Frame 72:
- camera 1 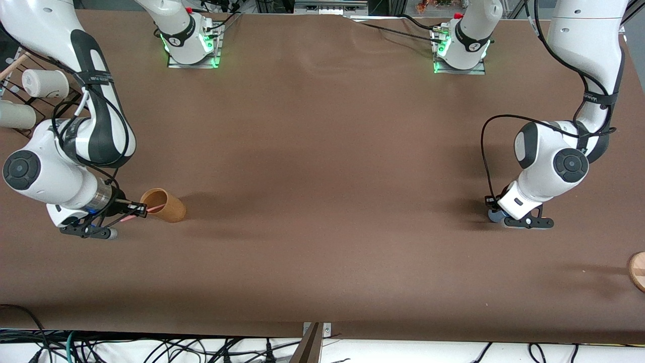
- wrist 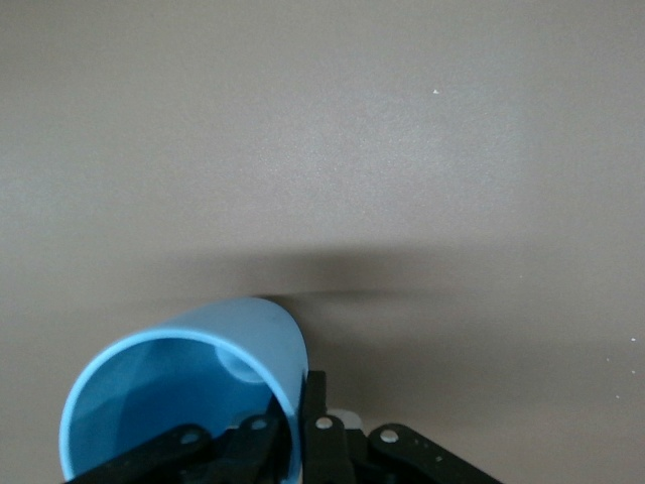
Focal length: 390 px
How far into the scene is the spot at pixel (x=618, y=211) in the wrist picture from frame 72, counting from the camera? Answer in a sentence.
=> The camera is 0.206 m from the spot at pixel (x=618, y=211) in the wrist picture from frame 72.
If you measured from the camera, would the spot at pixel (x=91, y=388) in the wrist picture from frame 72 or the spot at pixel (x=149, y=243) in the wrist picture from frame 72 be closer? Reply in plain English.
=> Looks like the spot at pixel (x=91, y=388) in the wrist picture from frame 72.
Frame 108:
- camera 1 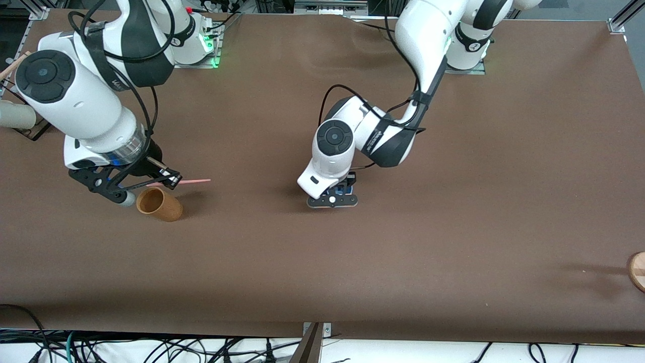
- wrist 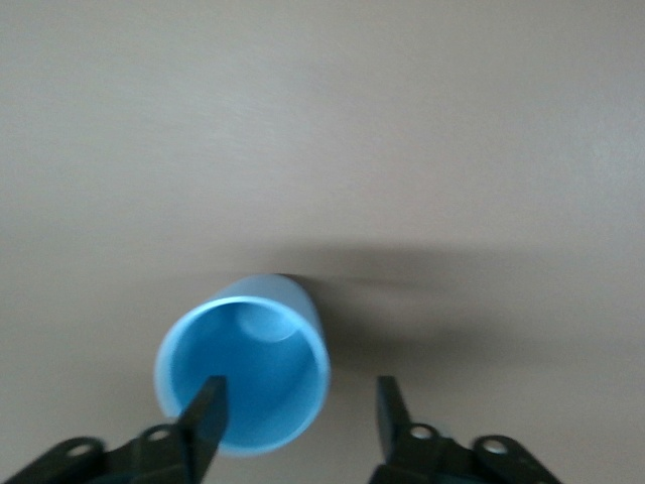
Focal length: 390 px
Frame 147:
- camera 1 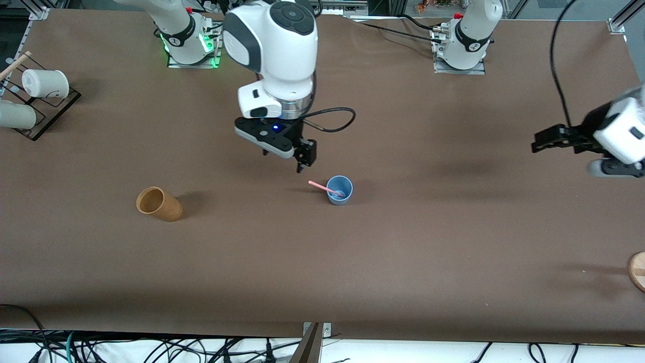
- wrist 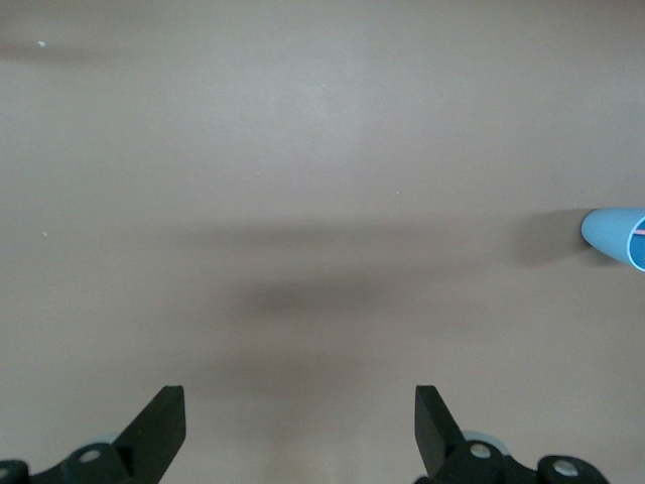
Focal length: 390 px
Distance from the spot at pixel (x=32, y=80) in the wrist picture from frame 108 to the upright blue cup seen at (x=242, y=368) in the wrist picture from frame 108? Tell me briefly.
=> Approximately 0.232 m.
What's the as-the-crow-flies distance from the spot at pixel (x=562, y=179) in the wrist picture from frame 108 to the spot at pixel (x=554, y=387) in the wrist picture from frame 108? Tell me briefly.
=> Looks like 0.157 m.
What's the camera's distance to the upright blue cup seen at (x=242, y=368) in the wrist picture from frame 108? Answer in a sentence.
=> It's about 0.243 m away.
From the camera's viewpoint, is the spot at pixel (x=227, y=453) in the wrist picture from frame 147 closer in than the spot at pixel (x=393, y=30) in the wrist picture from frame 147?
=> No
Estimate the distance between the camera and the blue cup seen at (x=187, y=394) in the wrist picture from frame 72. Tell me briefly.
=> About 0.193 m.
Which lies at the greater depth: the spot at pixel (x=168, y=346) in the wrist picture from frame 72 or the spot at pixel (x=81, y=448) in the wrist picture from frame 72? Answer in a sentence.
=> My answer is the spot at pixel (x=168, y=346) in the wrist picture from frame 72.
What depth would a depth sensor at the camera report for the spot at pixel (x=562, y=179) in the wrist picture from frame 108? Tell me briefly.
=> Looks like 0.269 m.
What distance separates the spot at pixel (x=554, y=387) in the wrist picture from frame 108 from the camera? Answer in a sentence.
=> It's roughly 0.296 m from the lens.
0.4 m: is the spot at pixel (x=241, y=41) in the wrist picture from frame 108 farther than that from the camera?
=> No
